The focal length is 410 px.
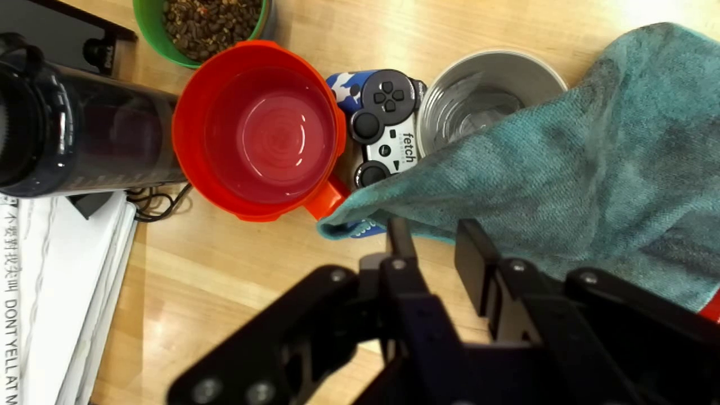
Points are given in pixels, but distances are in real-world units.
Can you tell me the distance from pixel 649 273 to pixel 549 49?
201 mm

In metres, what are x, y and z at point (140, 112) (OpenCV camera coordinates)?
(-0.175, -0.071, 0.328)

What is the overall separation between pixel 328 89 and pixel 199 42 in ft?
0.544

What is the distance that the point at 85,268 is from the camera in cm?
42.0

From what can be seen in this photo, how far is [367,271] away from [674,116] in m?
0.298

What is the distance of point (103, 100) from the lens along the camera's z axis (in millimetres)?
291

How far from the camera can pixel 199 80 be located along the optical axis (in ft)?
1.115

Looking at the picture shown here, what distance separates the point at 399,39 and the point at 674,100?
22.4 centimetres

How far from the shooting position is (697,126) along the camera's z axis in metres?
0.301

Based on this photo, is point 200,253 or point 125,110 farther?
point 200,253

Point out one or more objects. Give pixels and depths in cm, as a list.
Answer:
- game controller (388,134): 34.7 cm

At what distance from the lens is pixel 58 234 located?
1.390 ft

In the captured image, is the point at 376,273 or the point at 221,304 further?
the point at 221,304

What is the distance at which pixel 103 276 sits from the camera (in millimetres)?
426

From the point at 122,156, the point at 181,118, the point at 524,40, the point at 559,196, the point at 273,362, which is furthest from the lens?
the point at 524,40

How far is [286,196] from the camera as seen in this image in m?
0.380

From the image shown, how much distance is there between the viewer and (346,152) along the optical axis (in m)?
0.362

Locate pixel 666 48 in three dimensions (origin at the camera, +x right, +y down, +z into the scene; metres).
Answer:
(0.223, -0.113, 0.301)
